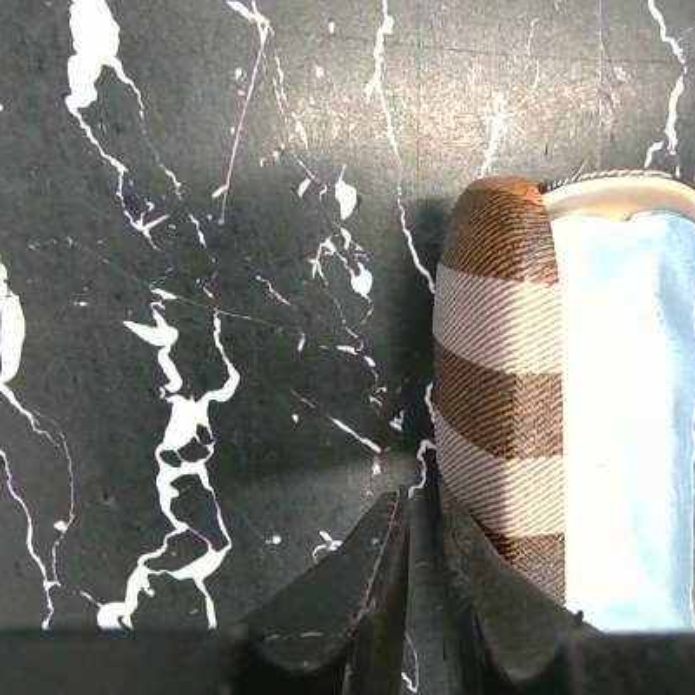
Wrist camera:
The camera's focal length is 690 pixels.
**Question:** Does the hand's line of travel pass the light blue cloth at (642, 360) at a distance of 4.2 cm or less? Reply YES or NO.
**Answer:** NO.

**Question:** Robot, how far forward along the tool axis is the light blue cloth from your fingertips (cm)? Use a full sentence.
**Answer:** Only counting the approach direction, the light blue cloth is forward of the fingertip plane by 5.9 cm.

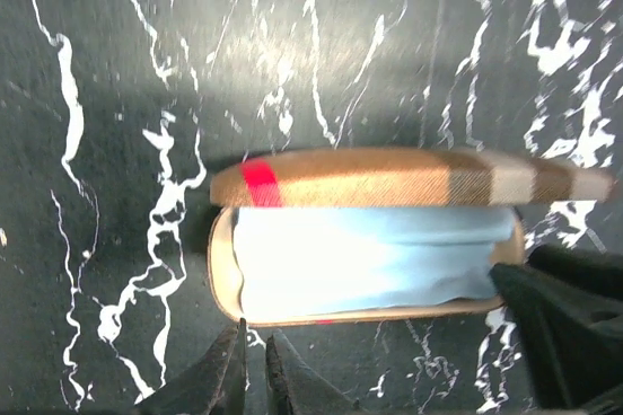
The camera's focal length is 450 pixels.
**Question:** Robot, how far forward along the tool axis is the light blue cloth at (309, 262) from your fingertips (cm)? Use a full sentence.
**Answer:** Only counting the approach direction, the light blue cloth at (309, 262) is forward of the fingertip plane by 5.4 cm.

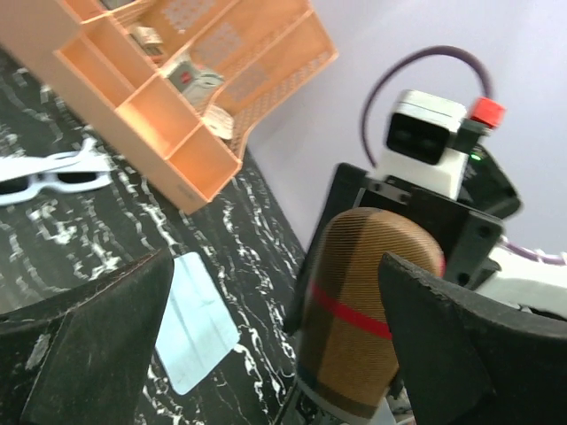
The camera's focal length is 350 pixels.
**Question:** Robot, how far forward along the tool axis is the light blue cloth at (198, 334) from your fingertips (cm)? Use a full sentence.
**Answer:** Only counting the approach direction, the light blue cloth at (198, 334) is forward of the fingertip plane by 7.4 cm.

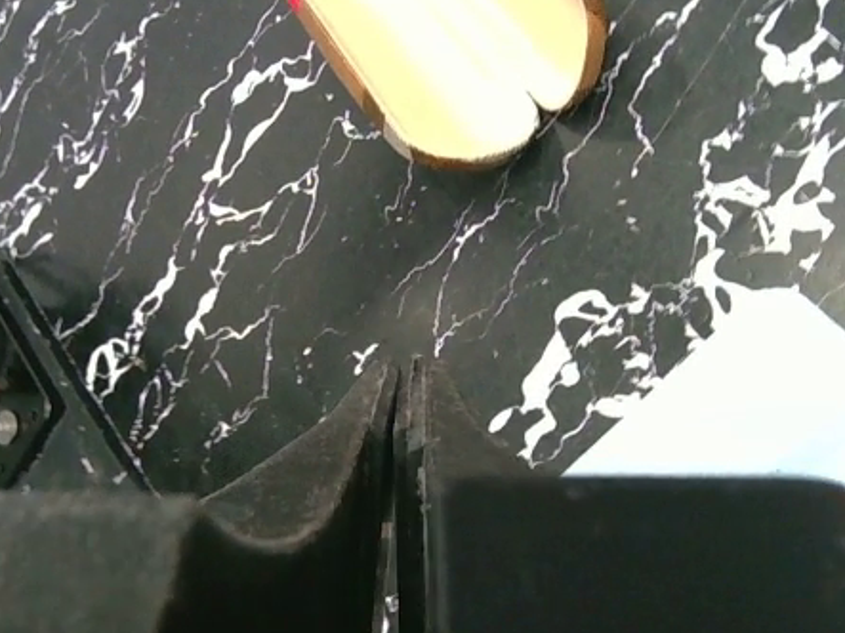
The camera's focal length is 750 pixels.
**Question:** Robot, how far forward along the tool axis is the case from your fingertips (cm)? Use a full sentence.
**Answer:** Only counting the approach direction, the case is forward of the fingertip plane by 20.5 cm.

